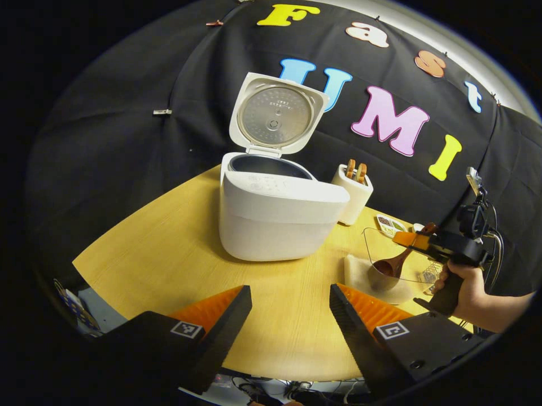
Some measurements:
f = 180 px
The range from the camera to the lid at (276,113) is 0.43 m.
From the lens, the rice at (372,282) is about 0.31 m away.
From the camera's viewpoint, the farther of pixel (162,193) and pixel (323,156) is pixel (162,193).
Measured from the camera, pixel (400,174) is 0.72 m away.
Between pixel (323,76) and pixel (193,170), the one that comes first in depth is pixel (323,76).
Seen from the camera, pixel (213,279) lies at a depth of 0.28 m.
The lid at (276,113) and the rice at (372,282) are 0.52 m apart.
